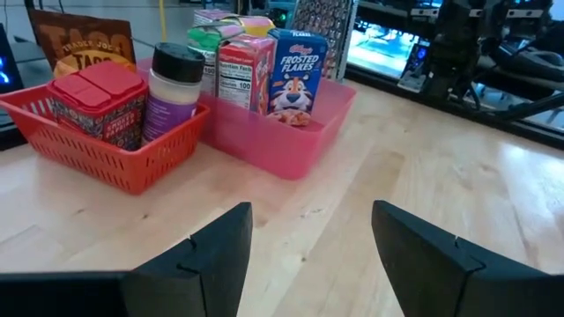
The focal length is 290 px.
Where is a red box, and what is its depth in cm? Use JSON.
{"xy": [97, 100], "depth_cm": 22.6}
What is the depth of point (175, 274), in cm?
5.7
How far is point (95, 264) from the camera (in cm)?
19.7
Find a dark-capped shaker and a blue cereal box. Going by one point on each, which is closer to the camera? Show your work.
Dark-capped shaker: pixel (172, 88), depth ≈ 25.9 cm
Blue cereal box: pixel (295, 65), depth ≈ 36.9 cm
Depths: 25.9 < 36.9
Closer to the camera: dark-capped shaker
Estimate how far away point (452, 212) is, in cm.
33.0
